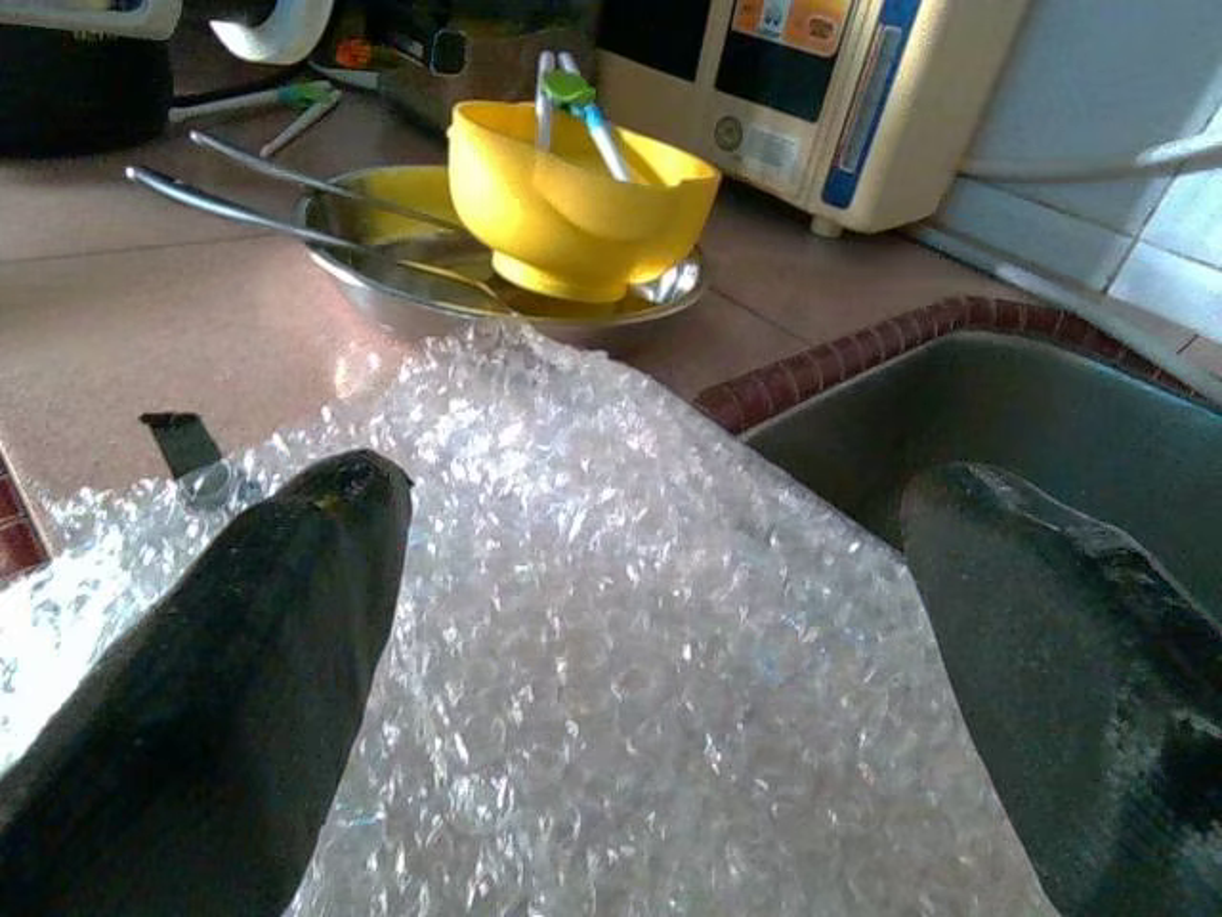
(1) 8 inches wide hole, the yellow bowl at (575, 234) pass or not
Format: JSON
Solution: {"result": true}
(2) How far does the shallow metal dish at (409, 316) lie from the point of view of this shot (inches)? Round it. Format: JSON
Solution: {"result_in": 10}
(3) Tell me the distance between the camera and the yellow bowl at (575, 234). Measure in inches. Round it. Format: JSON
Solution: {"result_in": 11}
